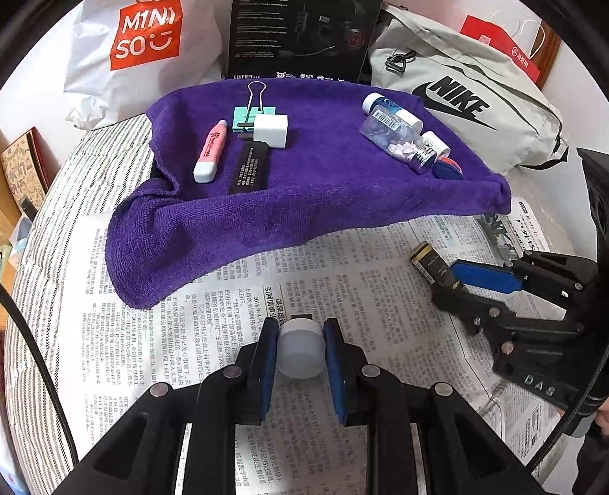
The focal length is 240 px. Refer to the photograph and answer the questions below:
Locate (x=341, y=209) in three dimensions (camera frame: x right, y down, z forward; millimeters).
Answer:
(23, -24, 149)

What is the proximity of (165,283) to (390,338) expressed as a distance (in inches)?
5.38

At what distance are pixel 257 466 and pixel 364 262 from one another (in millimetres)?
139

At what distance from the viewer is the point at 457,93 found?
0.26m

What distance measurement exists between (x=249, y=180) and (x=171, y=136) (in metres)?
0.08

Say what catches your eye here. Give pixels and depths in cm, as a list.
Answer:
- white cap [301, 350]: 10.1 cm

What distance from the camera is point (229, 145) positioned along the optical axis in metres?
0.20

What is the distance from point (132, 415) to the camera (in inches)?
1.82

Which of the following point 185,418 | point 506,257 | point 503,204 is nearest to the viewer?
point 185,418

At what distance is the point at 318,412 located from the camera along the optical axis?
0.10 metres

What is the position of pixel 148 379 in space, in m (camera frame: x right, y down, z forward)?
(-0.083, 0.069, 0.094)

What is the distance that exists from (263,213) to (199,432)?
10.8cm

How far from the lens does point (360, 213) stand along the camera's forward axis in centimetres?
15.7

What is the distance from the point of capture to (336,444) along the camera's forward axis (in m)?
0.09

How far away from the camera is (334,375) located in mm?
84

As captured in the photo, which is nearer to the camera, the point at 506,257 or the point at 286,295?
the point at 286,295

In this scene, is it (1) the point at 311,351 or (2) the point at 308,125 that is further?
(2) the point at 308,125

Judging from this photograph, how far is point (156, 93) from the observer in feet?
0.72
